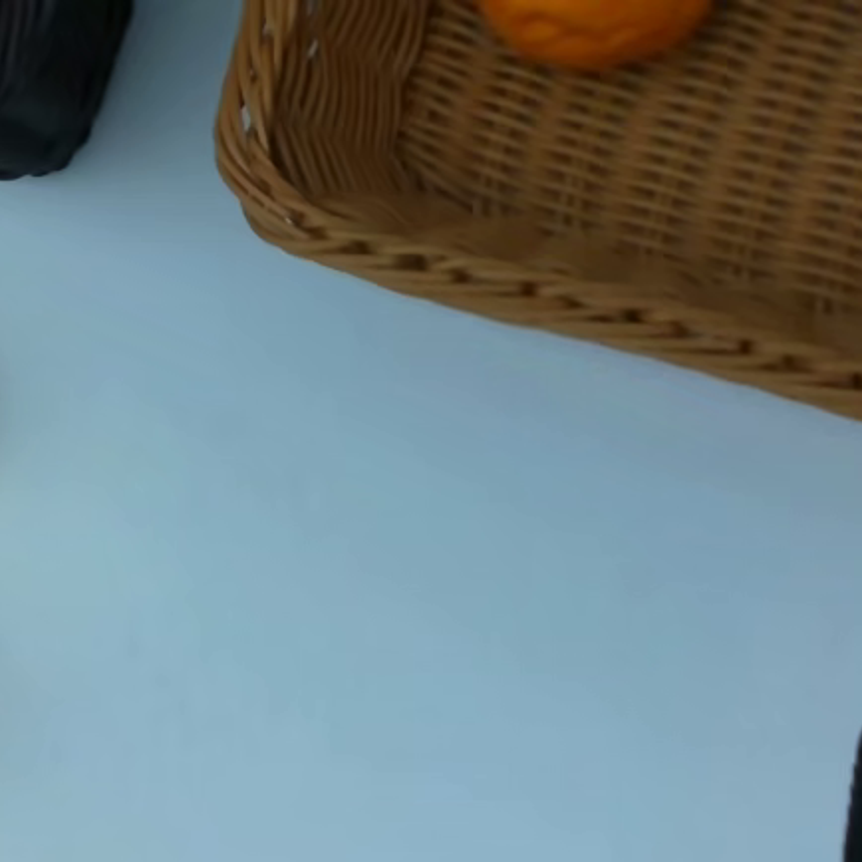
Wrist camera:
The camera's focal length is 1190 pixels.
Suppose the image were accidentally flipped left-to-right. On which side of centre would the orange seen at 580,34 then be, left or right?

left

In a left-to-right mirrored copy of this picture, which half holds the part of the tan basket seen at 749,209: left or right?

left

